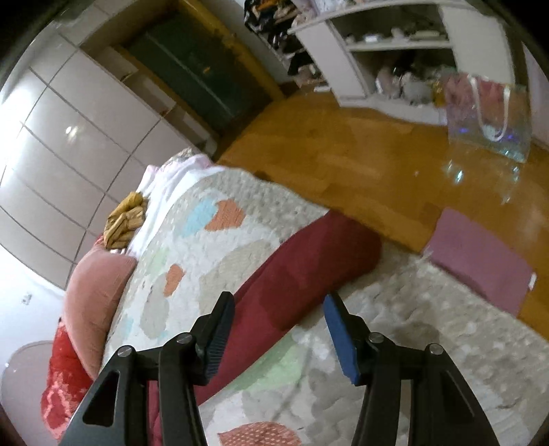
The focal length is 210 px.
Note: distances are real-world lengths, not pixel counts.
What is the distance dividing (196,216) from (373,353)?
14.95 inches

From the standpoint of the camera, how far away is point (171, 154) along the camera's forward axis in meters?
1.66

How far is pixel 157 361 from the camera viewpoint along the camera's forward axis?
64 millimetres

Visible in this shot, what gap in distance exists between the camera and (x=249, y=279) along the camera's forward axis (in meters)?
0.21

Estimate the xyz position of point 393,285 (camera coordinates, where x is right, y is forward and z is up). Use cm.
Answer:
(9.5, 15.0, -3.4)

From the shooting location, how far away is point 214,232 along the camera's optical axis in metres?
0.32

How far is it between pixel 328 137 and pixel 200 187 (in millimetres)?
1023

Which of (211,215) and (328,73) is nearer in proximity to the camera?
(211,215)

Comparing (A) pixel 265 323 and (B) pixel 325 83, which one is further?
(B) pixel 325 83

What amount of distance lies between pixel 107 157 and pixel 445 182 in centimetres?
231.4

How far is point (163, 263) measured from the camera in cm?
37.3

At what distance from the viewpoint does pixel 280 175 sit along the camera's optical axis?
1255 millimetres

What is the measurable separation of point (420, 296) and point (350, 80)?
1357mm

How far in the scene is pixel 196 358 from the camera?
0.07 metres

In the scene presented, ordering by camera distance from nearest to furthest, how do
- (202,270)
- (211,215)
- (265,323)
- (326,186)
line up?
(265,323), (202,270), (211,215), (326,186)

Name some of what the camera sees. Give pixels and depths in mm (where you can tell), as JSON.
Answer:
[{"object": "purple mat", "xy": [480, 260]}, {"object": "wooden floor", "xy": [343, 154], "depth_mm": 1027}, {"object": "shiny bag", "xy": [490, 116]}, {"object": "pale rug", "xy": [428, 325], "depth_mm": 116}, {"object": "yellow cloth", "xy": [125, 219], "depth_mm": 665}]

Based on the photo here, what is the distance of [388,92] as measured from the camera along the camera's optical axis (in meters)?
0.84

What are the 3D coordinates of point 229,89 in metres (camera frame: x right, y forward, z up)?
(-0.624, 2.274, 2.091)
